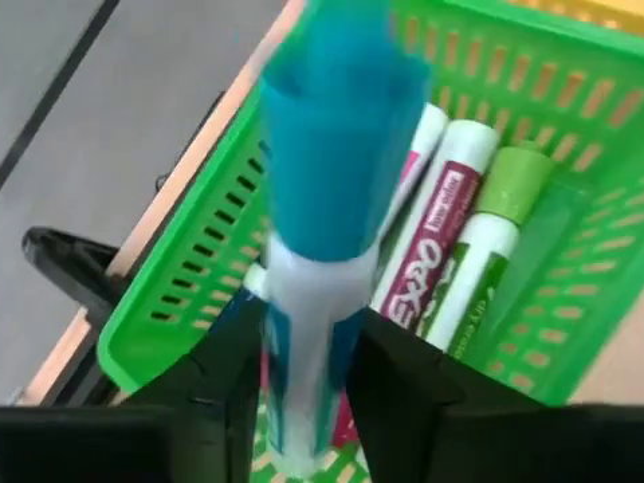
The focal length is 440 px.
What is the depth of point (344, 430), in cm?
14.4
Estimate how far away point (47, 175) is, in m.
1.497
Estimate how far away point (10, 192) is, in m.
1.556
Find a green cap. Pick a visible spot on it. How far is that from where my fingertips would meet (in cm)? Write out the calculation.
Where the fingertips would meet: pixel (303, 321), depth ≈ 11.0 cm
Green cap: pixel (521, 169), depth ≈ 13.8 cm
Ahead = object depth - fingertip depth = 13.8 - 11.0 = 2.8 cm
Right of the fingertips ≈ 7.3 cm
Down from the fingertips ≈ -4.3 cm
Straight-line distance = √(ahead² + right² + down²) = √(2.8² + 7.3² + (-4.3)²) = 8.9 cm
